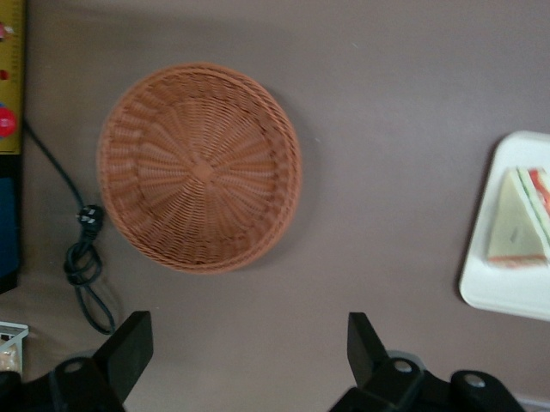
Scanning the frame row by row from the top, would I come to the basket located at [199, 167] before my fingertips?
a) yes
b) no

a) yes

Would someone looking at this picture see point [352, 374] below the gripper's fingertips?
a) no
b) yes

b) yes

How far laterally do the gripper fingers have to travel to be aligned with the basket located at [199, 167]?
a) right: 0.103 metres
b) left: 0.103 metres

b) left: 0.103 metres

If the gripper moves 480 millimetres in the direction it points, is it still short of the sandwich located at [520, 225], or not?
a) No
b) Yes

a) No

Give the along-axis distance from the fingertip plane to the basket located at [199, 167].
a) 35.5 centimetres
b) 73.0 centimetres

a) 35.5 centimetres

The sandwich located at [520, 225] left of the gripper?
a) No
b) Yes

a) No

